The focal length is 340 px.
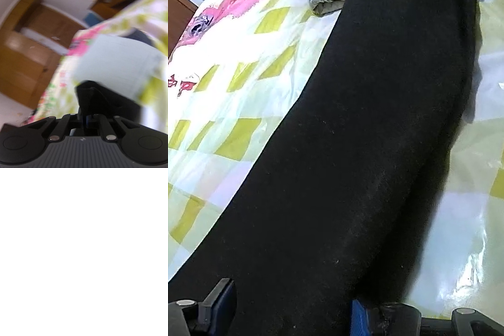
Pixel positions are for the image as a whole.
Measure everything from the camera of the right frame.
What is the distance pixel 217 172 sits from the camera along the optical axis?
36.4 centimetres

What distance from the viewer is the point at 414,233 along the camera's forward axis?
0.153m

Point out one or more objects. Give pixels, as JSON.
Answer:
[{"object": "black pants", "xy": [355, 147]}]

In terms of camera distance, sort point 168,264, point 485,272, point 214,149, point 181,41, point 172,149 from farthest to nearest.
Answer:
point 181,41 → point 172,149 → point 214,149 → point 168,264 → point 485,272

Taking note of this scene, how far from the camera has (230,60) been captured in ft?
1.845

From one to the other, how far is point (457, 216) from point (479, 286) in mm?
36

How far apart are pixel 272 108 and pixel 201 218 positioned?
140 mm

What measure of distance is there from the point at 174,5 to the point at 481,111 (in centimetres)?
313.5

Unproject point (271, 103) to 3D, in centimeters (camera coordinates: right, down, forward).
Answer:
(-7.0, -7.2, 36.9)

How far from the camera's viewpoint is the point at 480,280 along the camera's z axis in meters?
0.127

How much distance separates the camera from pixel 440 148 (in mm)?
171

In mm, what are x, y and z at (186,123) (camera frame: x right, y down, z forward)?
(-253, -82, 537)

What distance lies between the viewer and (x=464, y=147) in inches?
6.60

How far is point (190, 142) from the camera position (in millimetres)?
476

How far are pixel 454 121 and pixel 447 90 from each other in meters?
0.017

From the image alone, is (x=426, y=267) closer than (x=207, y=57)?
Yes

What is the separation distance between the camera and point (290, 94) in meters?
0.348

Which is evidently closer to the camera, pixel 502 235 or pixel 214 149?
pixel 502 235
